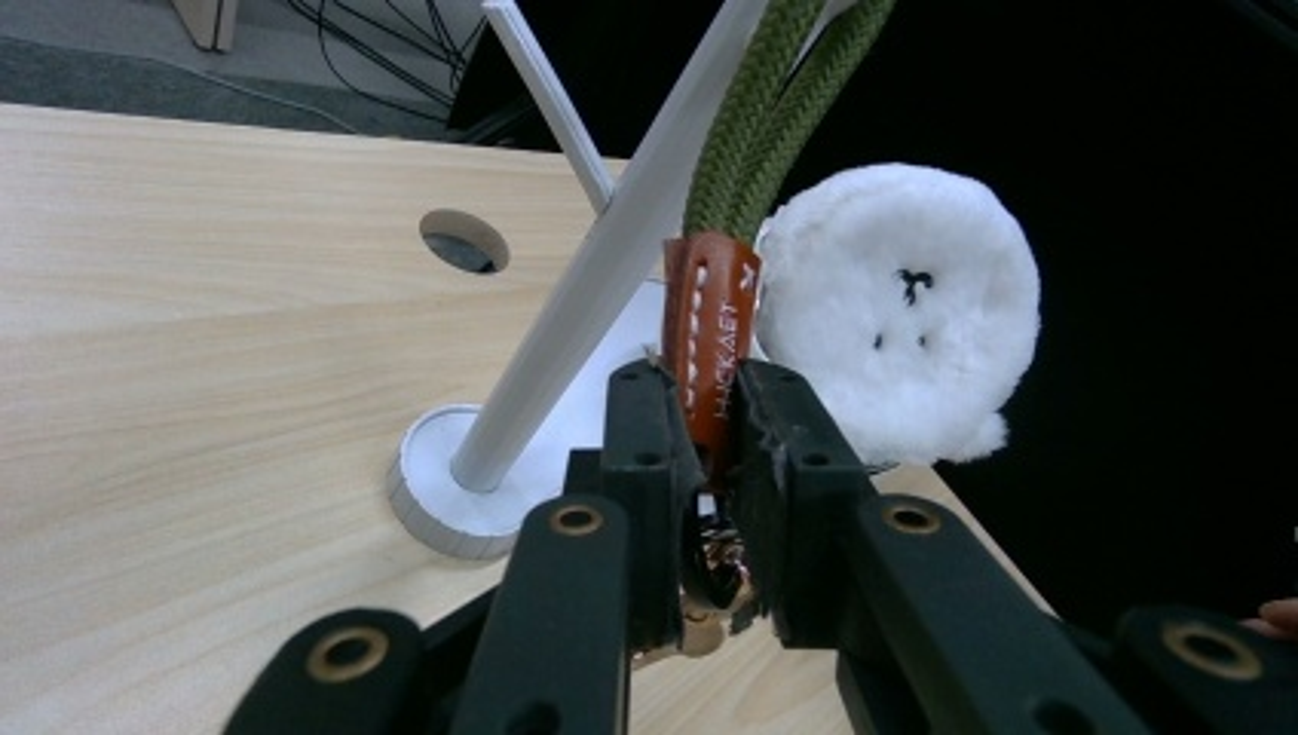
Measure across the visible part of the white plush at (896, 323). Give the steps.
Actual size ≈ 12.3 cm
Opposite edges: (893, 461), (901, 164)
Size in pixels = √((901 − 893)² + (461 − 164)²) = 297 px
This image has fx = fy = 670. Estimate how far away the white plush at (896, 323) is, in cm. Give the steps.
Depth = focal length × actual size ÷ size in pixels = 670 × 12.3 ÷ 297 = 27.7 cm
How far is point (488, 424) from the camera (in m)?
0.221
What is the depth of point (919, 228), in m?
0.266
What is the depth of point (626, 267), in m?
0.175
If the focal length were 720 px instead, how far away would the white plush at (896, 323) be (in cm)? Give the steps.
Depth = focal length × actual size ÷ size in pixels = 720 × 12.3 ÷ 297 = 29.8 cm
